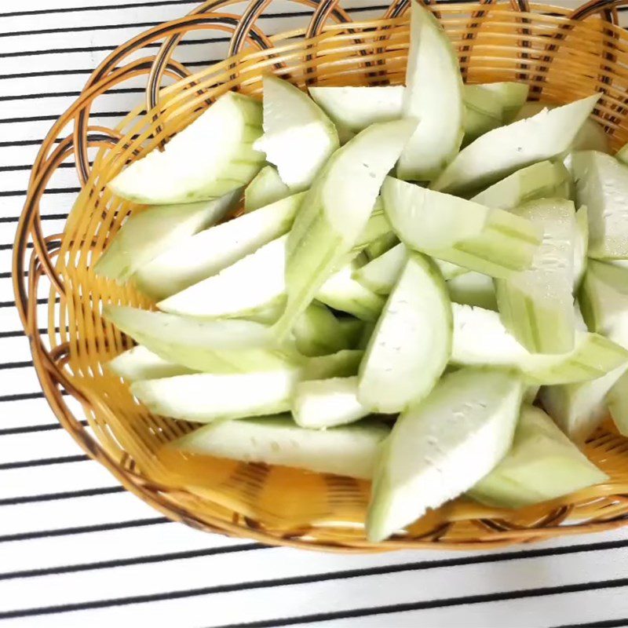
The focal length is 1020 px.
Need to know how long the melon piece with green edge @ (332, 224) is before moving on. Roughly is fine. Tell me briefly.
Approximately 68 mm.
